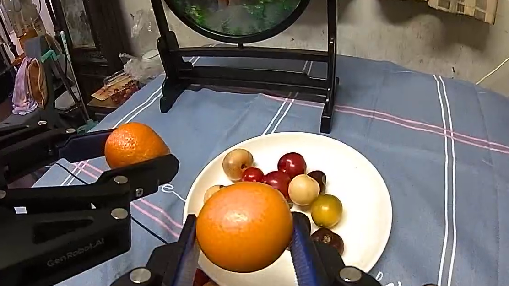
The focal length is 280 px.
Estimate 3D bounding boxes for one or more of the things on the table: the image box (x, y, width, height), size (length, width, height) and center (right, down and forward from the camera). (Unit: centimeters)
1. brown round fruit: [311, 194, 32, 34]; [3.4, 3.1, 3.6]; [8.6, 8.7, 32.1] cm

